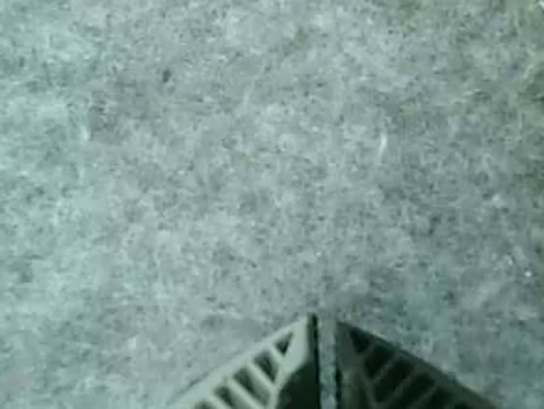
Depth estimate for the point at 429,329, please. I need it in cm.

14.8 centimeters.

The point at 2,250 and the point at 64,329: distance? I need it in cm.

1.7 centimeters.

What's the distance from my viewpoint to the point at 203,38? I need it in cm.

15.6 centimeters.

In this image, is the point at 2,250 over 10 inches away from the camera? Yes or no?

No.

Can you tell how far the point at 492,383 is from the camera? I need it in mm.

147 millimeters.

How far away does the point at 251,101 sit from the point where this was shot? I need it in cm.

15.4 centimeters.

